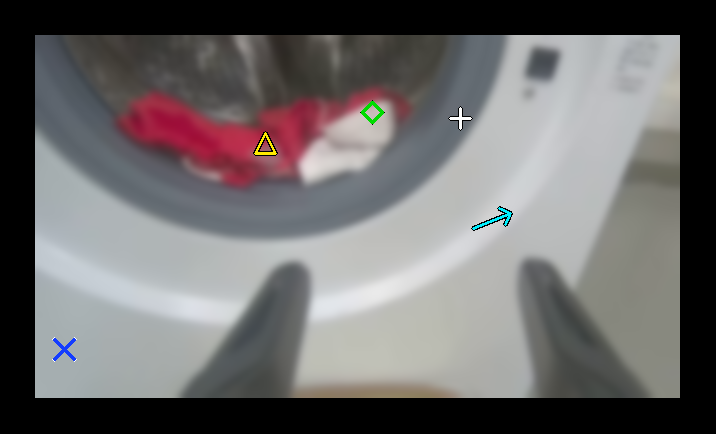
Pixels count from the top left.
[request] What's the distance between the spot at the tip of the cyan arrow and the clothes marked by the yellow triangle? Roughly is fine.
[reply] 21 centimetres
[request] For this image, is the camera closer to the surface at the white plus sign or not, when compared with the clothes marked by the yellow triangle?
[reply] yep
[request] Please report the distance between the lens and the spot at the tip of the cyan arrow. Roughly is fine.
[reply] 41 centimetres
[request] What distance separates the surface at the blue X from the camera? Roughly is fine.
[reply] 44 centimetres
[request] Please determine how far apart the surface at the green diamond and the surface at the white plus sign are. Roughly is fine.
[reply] 10 centimetres
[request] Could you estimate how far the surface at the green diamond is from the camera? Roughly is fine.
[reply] 45 centimetres
